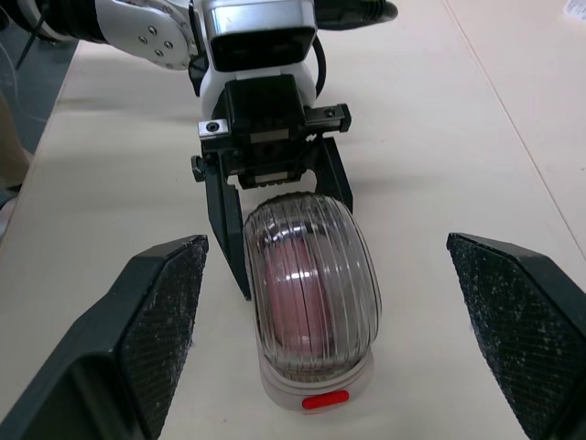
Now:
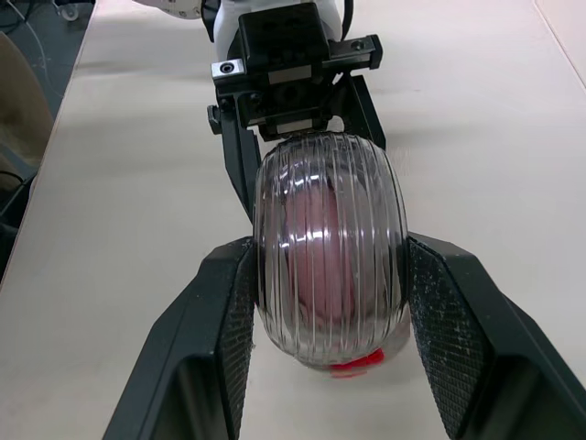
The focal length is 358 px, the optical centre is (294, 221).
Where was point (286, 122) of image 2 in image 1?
[263, 173]
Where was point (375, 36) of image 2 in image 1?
[345, 105]
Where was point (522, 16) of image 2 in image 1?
[472, 80]
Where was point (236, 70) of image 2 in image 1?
[221, 129]
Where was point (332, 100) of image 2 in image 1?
[306, 156]
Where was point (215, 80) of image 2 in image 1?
[201, 137]
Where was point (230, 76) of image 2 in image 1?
[215, 135]
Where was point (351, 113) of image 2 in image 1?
[322, 168]
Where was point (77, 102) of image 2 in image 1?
[58, 137]
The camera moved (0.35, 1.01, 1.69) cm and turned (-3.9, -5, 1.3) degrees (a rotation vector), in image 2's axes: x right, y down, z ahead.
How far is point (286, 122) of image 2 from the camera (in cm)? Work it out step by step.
Same point in image 1: (263, 173)
Lens distortion: small
Corrected for the turn = (263, 173) rotated by (3.9, 5, -1.3) degrees = (293, 149)
Shift in y = 149 - 122 = 27 px
Pixels from centre = 149 - 221 = -72 px
Depth = (focal length * move down - pixels from centre * move ahead) / shift = (358 * 1.01 - (-72) * 1.69) / 27 = (361.58 - (-121.68)) / 27 = 483.26 / 27 = 17.9 cm
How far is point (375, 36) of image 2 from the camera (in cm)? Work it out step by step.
Same point in image 1: (345, 105)
Lens distortion: small
Corrected for the turn = (345, 105) rotated by (3.9, 5, -1.3) degrees = (376, 74)
Shift in y = 74 - 36 = 38 px
Pixels from centre = 74 - 221 = -147 px
Depth = (focal length * move down - pixels from centre * move ahead) / shift = (358 * 1.01 - (-147) * 1.69) / 38 = (361.58 - (-248.43)) / 38 = 610.01 / 38 = 16.1 cm
